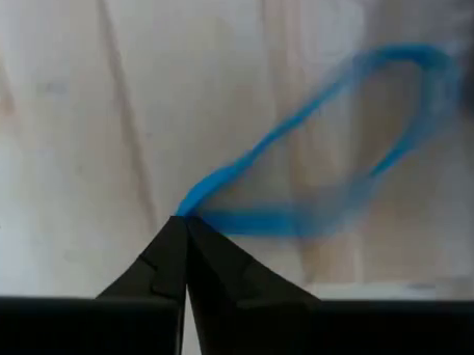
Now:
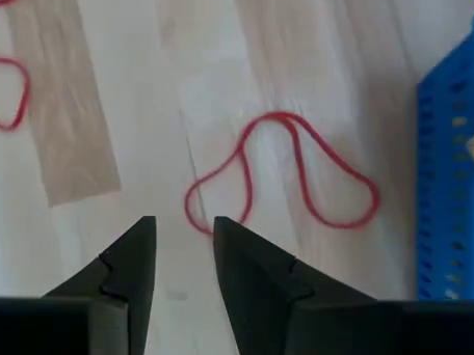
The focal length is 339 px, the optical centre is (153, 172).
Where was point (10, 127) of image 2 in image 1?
out of view
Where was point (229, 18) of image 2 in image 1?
out of view
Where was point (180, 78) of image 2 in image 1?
out of view
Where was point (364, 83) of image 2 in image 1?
out of view
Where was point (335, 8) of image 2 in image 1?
out of view
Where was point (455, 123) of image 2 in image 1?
out of view
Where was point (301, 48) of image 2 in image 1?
out of view
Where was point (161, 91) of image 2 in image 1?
out of view
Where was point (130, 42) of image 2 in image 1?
out of view
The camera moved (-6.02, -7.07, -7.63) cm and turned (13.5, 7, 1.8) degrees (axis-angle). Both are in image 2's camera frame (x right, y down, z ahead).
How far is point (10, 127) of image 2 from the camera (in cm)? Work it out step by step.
Same point in image 1: out of view, so can't triangulate
Estimated depth ≈ 20.6 cm
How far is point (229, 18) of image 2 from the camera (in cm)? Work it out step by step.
Same point in image 1: out of view, so can't triangulate
Estimated depth ≈ 18.6 cm
